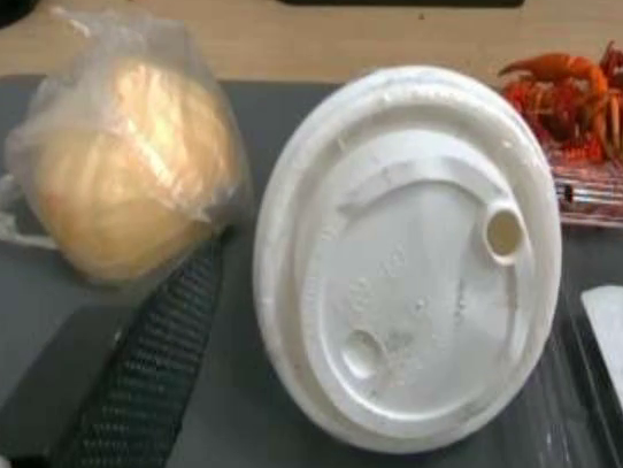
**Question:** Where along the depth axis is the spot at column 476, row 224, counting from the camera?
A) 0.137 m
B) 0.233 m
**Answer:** A)

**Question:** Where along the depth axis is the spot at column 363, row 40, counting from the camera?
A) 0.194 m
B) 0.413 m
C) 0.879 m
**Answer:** B)

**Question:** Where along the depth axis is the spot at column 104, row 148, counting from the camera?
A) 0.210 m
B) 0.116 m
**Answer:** A)

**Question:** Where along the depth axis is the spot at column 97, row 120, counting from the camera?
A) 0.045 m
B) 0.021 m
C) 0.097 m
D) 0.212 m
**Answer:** D)

